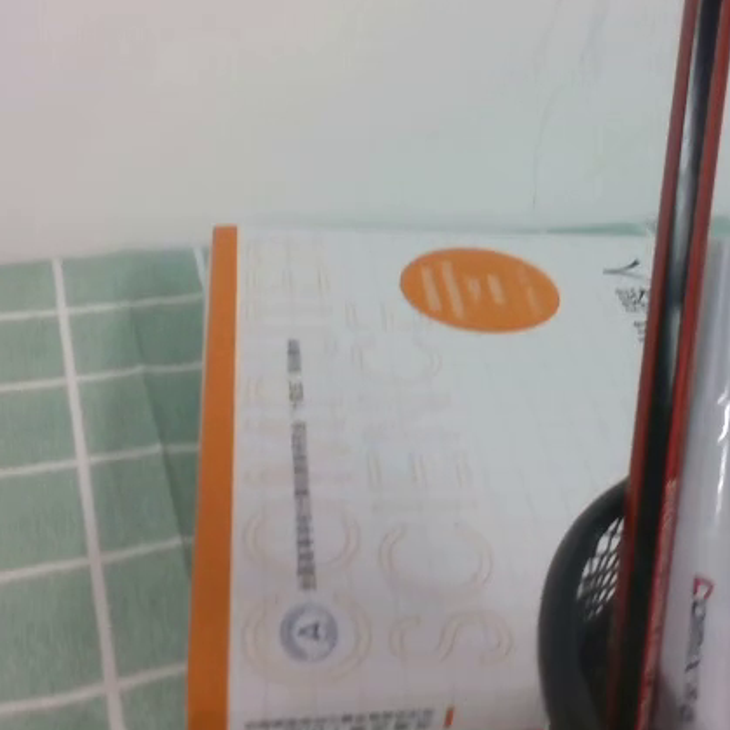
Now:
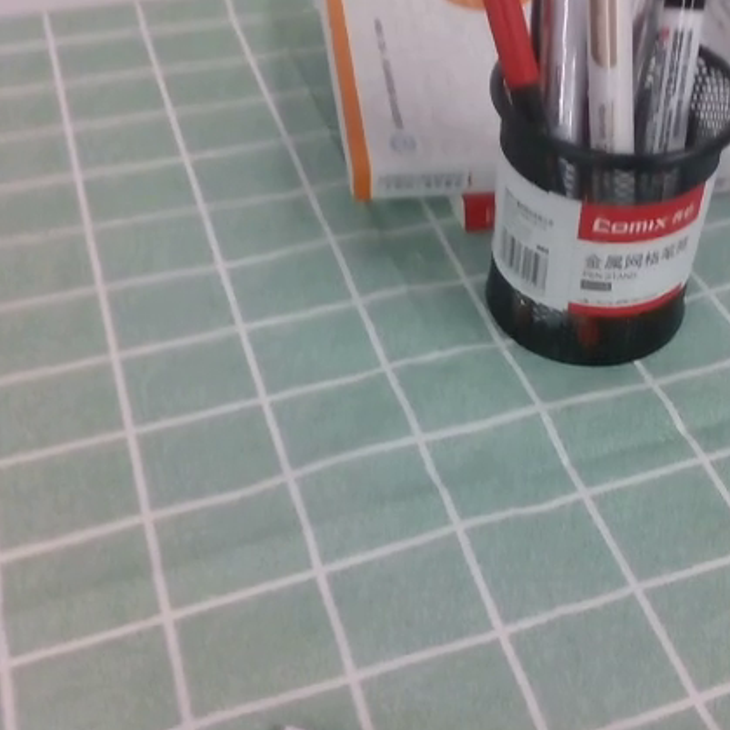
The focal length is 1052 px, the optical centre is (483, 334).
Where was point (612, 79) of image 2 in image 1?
out of view
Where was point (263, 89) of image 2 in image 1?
[79, 447]
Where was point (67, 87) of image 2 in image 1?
out of view
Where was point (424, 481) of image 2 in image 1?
out of view
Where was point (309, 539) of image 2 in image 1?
out of view
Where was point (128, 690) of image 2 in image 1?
out of view
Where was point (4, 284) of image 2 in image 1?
out of view
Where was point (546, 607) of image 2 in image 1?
out of view
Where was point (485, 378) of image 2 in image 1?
out of view
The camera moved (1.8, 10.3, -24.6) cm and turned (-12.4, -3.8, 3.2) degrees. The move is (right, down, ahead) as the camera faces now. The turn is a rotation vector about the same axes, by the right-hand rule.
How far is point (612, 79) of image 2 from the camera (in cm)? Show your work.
Same point in image 1: out of view, so can't triangulate
Depth by eye: about 36.5 cm
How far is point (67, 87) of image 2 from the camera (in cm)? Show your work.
Same point in image 1: out of view, so can't triangulate
Depth by eye: about 57.0 cm
